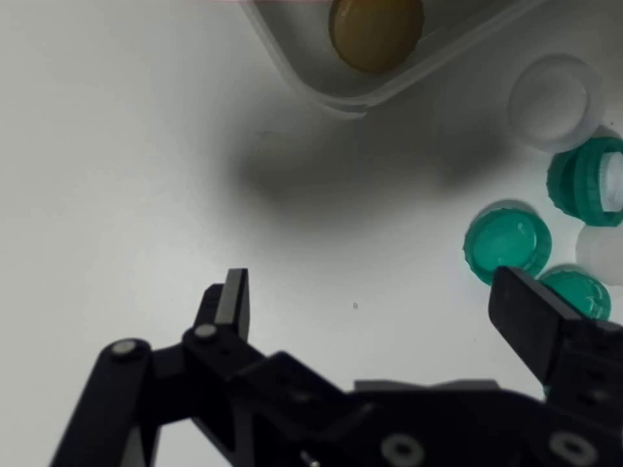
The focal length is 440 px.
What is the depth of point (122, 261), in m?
0.222
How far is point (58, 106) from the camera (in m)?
0.202
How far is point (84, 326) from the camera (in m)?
0.230
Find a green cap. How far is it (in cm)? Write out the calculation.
Pixel: (508, 240)
Endpoints: (465, 252), (550, 236)
Size in the image = sqrt((550 - 465)**2 + (252 - 236)**2) = 86 px
Physical size ~ 4.3 cm
Distance = focal length * physical size / size in the image = 440 * 4.3 / 86 = 22.0 cm
